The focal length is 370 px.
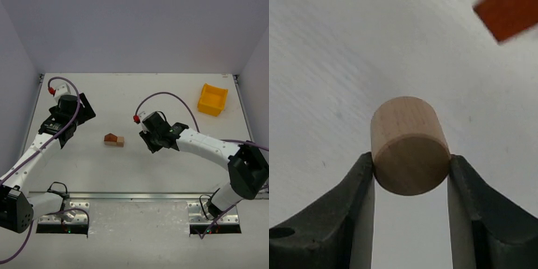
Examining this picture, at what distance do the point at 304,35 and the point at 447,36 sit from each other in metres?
0.085

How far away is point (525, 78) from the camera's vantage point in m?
0.229

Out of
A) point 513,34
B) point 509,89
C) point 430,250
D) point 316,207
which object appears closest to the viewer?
point 316,207

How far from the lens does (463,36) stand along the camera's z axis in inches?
8.61

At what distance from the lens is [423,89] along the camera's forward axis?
22.9cm

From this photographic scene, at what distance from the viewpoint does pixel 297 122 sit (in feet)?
0.770

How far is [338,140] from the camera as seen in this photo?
0.786ft

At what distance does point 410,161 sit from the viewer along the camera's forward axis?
132mm

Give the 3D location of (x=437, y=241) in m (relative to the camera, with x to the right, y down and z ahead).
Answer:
(0.025, 0.076, 0.267)

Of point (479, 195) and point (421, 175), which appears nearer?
point (479, 195)

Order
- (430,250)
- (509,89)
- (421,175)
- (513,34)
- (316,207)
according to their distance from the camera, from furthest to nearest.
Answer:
(430,250)
(509,89)
(513,34)
(421,175)
(316,207)

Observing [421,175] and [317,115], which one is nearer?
[421,175]

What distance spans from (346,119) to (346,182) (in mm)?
129

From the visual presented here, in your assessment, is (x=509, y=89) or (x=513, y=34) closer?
(x=513, y=34)

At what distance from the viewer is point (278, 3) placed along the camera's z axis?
0.685ft

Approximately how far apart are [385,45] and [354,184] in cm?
12.9

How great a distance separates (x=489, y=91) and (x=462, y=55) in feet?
0.097

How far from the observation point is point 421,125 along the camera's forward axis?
13.3 cm

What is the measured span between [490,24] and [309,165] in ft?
0.477

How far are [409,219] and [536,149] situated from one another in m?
0.100

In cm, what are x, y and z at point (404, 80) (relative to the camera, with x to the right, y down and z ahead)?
(0.0, -3.4, 22.7)

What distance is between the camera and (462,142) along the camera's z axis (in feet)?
0.795

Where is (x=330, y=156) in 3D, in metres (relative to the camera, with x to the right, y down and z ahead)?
(-0.048, 0.014, 0.243)
